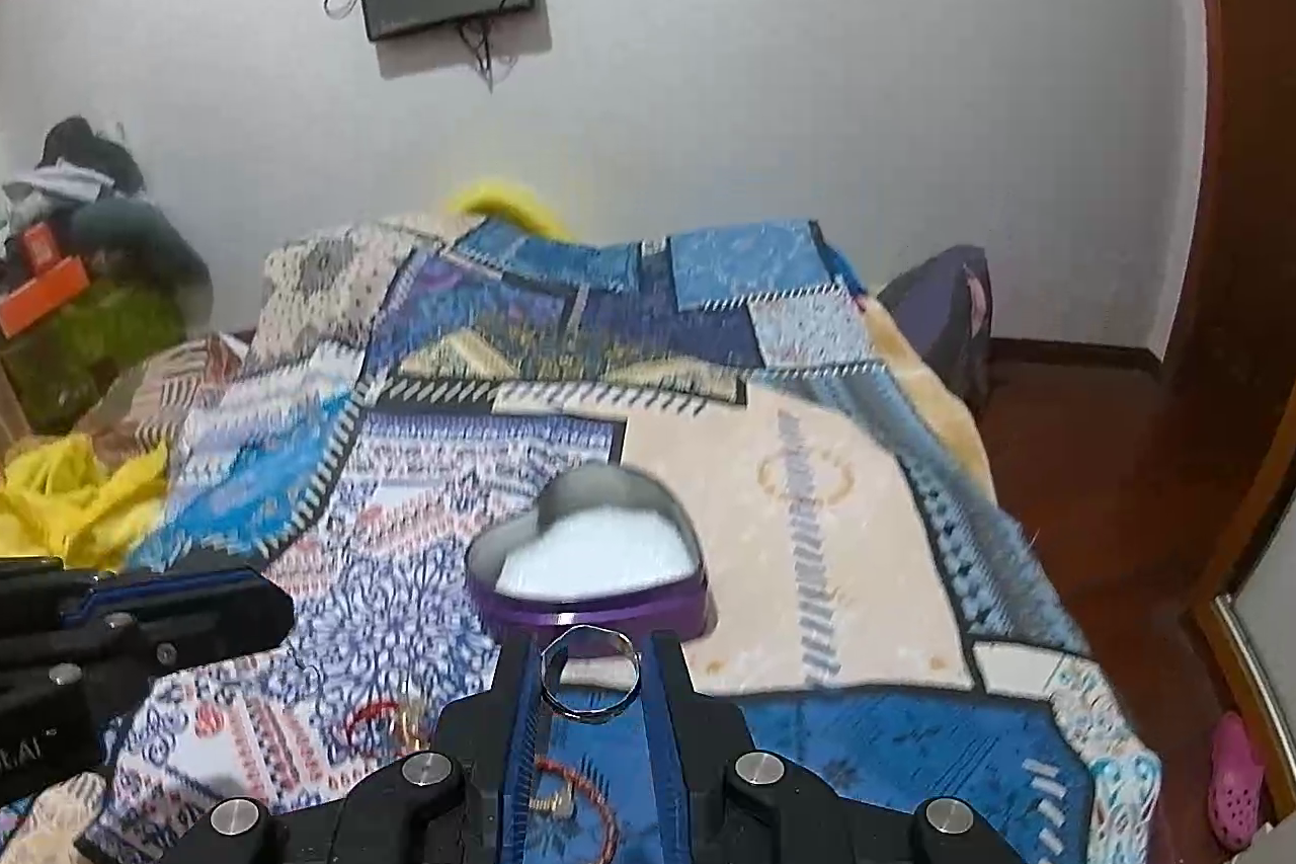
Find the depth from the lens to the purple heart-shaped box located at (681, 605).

237 mm

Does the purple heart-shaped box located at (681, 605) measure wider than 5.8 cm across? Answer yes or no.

Yes

